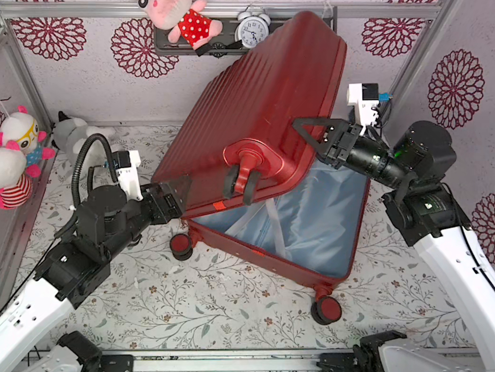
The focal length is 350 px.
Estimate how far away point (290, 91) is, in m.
0.616
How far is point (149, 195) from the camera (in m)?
0.594
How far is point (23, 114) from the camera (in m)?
0.974
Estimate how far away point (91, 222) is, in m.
0.484
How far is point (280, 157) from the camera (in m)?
0.566
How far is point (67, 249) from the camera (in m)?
0.538
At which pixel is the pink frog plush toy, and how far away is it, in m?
(175, 10), 0.849 m
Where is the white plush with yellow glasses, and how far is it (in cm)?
(19, 131), 95.2 cm
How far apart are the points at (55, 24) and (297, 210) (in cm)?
86.0
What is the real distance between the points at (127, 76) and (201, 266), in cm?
63.0
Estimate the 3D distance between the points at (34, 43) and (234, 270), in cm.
86.1
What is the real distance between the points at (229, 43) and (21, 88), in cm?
67.1
